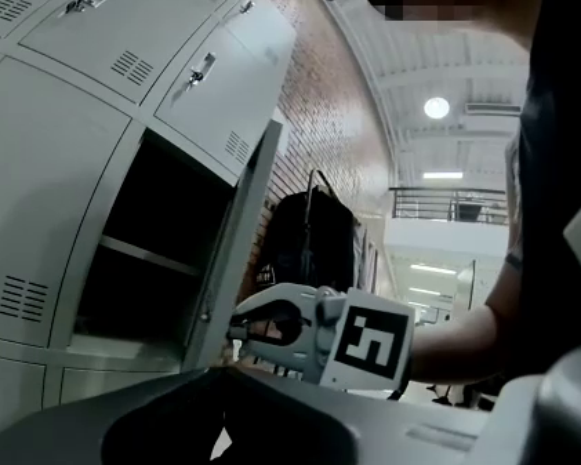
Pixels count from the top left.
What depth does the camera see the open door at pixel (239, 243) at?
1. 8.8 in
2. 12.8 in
2
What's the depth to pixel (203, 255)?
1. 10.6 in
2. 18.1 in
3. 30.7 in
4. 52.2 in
2
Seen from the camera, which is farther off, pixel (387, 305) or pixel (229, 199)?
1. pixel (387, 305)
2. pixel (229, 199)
2
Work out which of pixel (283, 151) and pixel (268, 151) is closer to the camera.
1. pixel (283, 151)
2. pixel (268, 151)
2
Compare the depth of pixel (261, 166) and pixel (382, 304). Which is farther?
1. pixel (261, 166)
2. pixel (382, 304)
1
